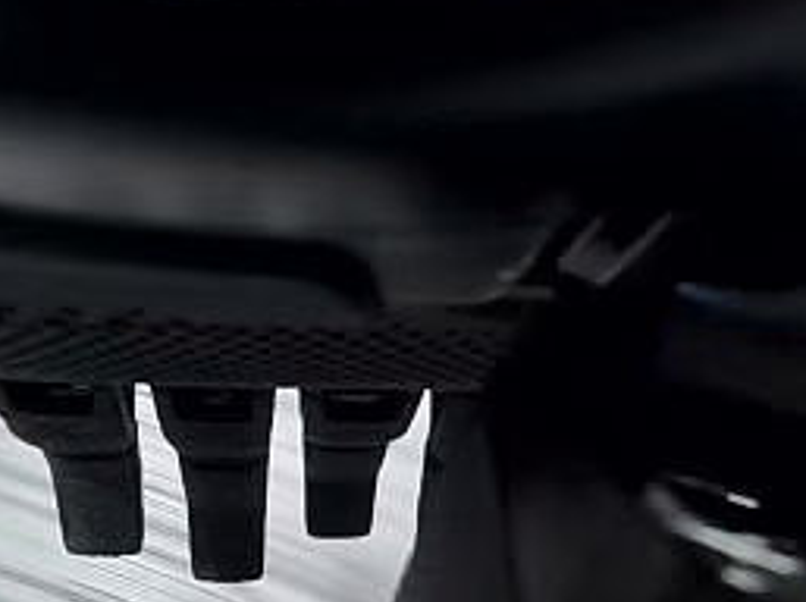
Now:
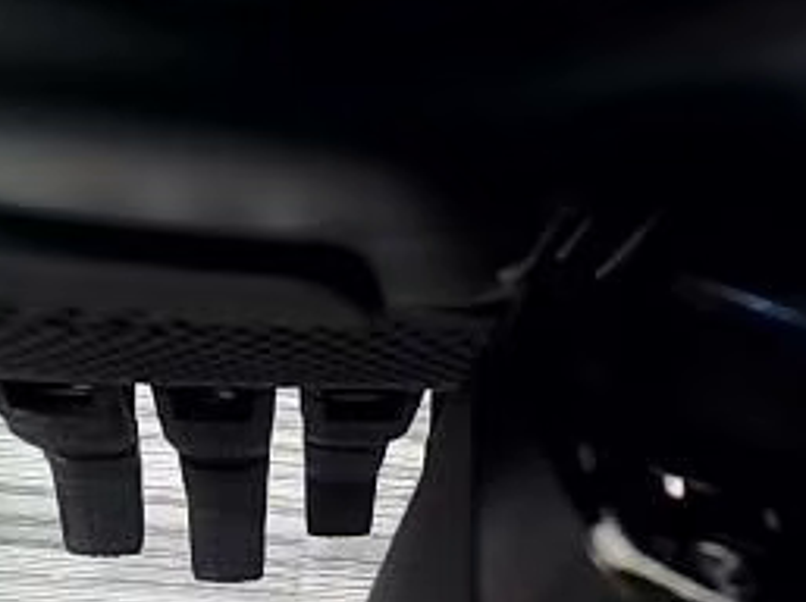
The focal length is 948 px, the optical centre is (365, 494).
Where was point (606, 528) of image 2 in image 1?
moved
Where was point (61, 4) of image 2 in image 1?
on the gripper
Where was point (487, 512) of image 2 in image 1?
on the gripper
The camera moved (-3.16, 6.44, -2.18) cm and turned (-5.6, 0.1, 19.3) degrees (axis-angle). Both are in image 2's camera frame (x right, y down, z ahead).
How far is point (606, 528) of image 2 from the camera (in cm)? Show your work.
Match in image 1: it moved, so can't triangulate
Depth by eye ~ 6.1 cm
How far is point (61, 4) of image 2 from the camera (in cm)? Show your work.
Match in image 1: it moves with the camera, so can't triangulate
Depth by eye ~ 4.9 cm
